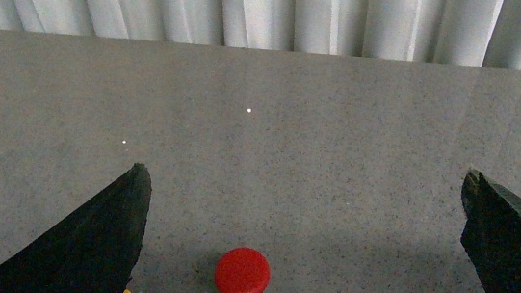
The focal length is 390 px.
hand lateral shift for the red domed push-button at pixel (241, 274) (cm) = left 2.7
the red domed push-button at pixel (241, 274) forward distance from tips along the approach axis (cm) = 8.8
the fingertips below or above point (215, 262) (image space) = above
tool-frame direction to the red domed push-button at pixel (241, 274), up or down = down
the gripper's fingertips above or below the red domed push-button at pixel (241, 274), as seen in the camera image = above
